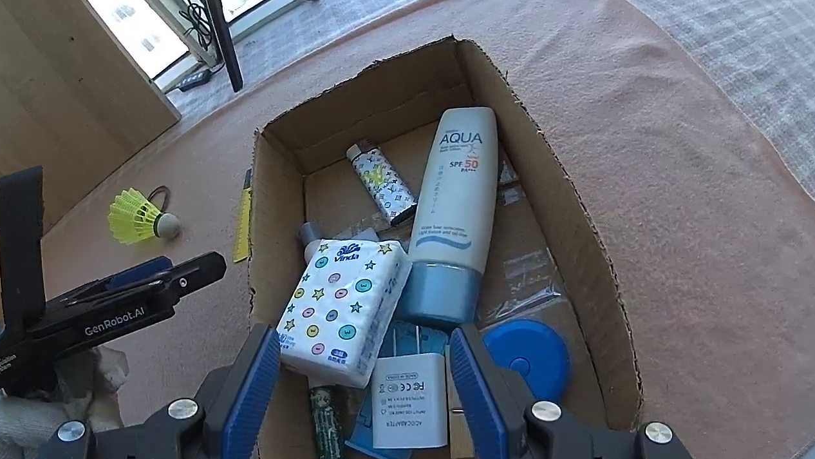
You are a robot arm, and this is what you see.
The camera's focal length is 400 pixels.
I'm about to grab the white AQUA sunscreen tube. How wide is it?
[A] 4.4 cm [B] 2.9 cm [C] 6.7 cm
A
